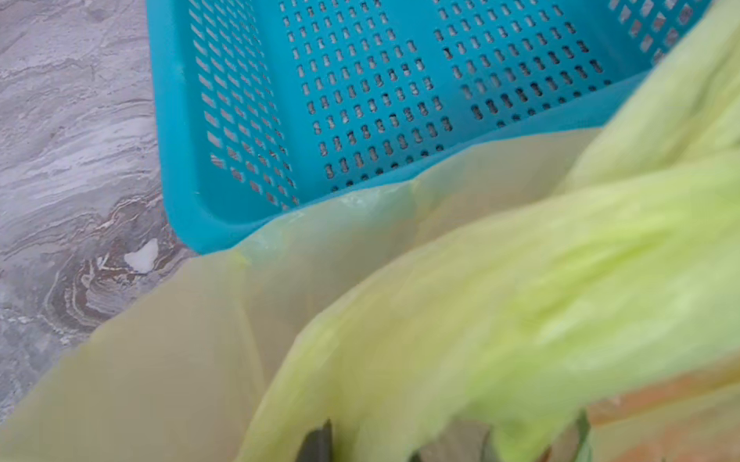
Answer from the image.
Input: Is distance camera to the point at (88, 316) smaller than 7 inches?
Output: No.
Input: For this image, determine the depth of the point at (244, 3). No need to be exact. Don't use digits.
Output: Thirteen inches.
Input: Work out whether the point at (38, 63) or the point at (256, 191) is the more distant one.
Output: The point at (38, 63).
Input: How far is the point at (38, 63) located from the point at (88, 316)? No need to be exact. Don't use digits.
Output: Eight inches.
